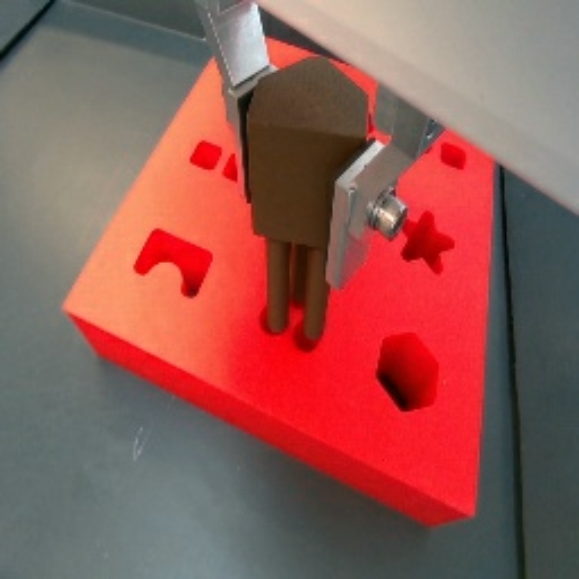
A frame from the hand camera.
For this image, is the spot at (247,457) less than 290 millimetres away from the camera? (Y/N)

Y

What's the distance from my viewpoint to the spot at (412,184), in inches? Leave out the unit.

9.7

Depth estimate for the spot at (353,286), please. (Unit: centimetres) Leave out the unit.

21.1

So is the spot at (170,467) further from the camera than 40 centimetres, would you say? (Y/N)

N

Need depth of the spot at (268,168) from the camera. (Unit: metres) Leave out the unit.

0.126

